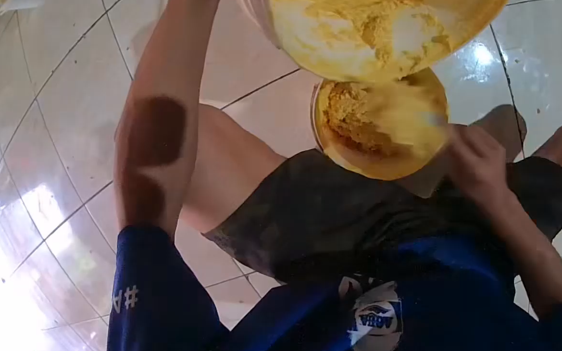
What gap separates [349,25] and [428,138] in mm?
229

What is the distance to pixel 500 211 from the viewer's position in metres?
0.296

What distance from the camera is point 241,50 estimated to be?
0.620 metres

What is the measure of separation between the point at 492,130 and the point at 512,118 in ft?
0.212

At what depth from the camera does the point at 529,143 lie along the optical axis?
1.771 feet

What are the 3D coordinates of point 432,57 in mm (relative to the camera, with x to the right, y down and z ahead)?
(204, -171, 349)

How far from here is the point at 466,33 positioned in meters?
0.310

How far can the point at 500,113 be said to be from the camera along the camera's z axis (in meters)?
0.540

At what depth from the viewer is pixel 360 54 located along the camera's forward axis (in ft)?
1.221

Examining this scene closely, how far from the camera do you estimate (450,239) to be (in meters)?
0.345

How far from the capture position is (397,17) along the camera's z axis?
381 millimetres

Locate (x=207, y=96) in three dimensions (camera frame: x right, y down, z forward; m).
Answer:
(-0.162, -0.170, 0.615)

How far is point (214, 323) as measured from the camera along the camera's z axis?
23.7cm

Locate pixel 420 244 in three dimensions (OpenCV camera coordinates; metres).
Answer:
(0.181, 0.091, 0.349)
